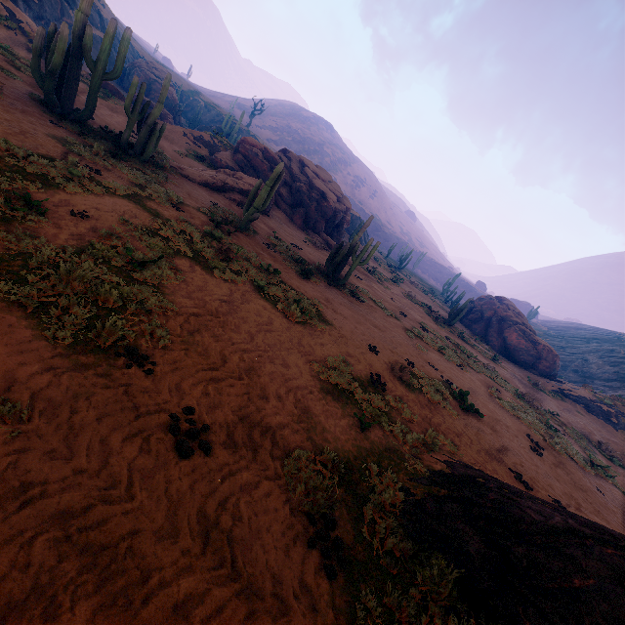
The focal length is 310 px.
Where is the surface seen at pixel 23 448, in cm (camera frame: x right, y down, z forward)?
(-293, 138, 317)

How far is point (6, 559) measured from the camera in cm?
249

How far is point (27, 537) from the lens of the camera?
8.71 feet

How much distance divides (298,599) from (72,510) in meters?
2.50

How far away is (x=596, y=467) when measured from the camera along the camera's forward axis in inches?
587

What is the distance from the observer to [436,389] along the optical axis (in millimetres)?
11594

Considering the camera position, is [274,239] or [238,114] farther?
[238,114]

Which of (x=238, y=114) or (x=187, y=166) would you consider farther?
(x=238, y=114)

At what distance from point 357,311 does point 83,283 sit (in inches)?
441

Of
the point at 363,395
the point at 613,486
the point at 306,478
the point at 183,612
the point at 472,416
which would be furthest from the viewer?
the point at 613,486

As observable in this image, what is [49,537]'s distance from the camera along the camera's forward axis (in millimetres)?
2734

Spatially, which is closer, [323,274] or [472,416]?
[472,416]

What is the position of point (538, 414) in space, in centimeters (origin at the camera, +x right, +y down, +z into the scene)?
(1339, 605, 1852)

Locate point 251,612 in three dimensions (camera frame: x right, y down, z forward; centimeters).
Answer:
(-60, 296, 308)

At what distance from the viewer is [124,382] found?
4457 mm

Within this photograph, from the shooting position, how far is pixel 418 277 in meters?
59.8

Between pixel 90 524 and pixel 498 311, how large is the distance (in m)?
38.1

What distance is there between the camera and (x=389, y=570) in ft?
13.9

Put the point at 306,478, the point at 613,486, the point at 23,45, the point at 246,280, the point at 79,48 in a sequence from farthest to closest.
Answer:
the point at 23,45 > the point at 613,486 > the point at 79,48 > the point at 246,280 > the point at 306,478

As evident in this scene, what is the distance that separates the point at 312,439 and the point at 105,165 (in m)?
12.1

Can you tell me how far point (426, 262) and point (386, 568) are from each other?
79.0 meters

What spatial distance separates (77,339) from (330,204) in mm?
24143

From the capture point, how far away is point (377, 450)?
6488 mm
